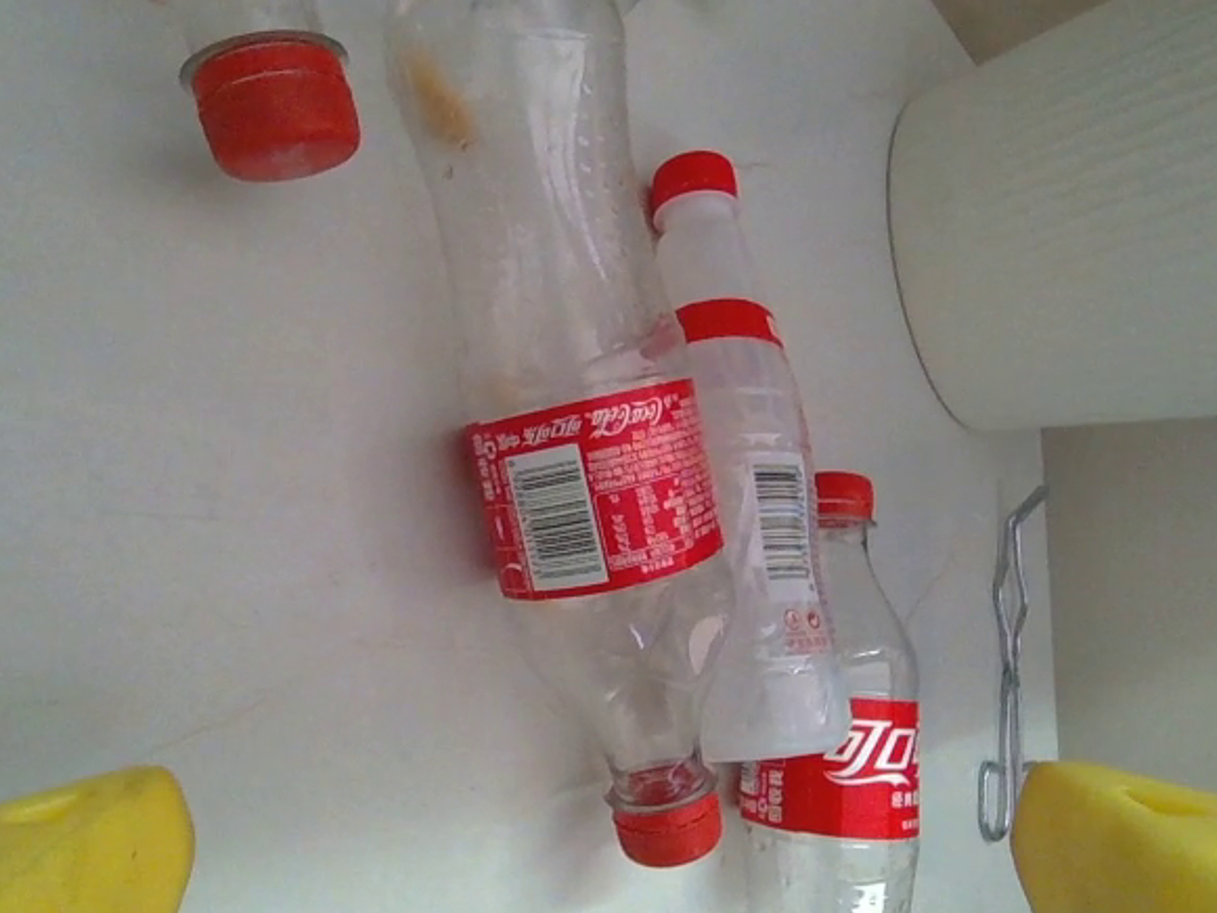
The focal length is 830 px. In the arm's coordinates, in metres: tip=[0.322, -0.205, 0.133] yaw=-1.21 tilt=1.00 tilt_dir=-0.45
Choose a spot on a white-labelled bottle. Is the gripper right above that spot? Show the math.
White-labelled bottle: at (778, 702)
Going straight down, the gripper lands at: (186, 736)
Error right in the picture ~ 0.138 m
Error up in the picture ~ 0.000 m
Picture right, in the arm's axes = (cos(yaw), sin(yaw)) = (cos(-1.21), sin(-1.21)) = (0.353, -0.936)
Picture up, in the arm's axes = (-sin(yaw), cos(yaw)) = (0.936, 0.353)
Move = error right * picture right + error up * picture up = 0.138 * (0.353, -0.936) + 0.000 * (0.936, 0.353) = (0.049, -0.129) m
Target = tip + move = (0.322, -0.205) + (0.049, -0.129) = (0.371, -0.334) m
Length of the move = sqrt(0.049**2 + (-0.129)**2) = 0.138 m
Lined up (within 0.02 m)? 0.138 >= 0.02, so no
